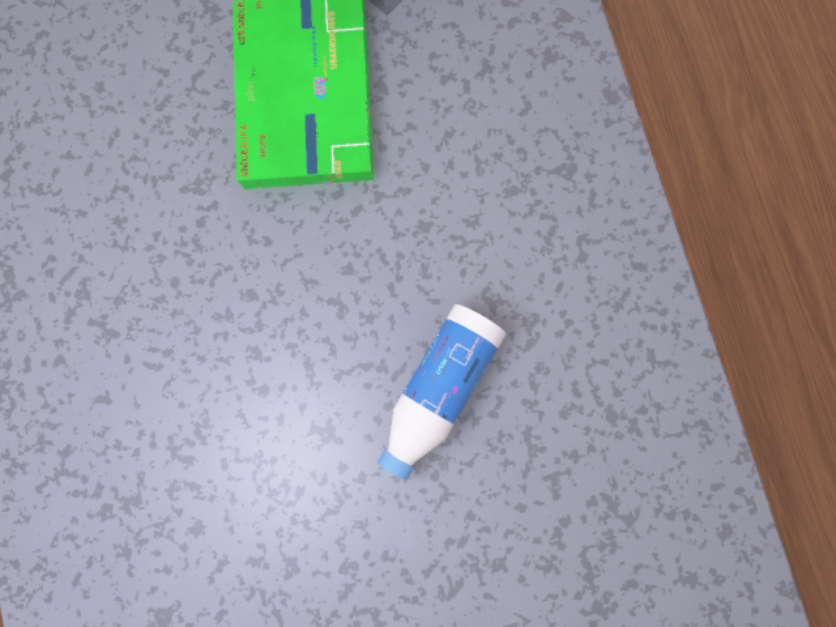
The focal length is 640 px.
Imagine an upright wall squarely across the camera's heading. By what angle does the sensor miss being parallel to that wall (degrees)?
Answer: approx. 82 degrees
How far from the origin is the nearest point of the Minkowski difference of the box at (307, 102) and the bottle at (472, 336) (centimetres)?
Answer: approx. 15 centimeters
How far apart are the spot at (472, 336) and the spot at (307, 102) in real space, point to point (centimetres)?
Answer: approx. 27 centimeters
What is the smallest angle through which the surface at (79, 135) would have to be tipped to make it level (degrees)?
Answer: approx. 0 degrees
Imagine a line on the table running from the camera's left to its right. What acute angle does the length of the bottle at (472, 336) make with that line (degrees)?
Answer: approx. 59 degrees
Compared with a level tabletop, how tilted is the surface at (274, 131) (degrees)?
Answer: approx. 0 degrees
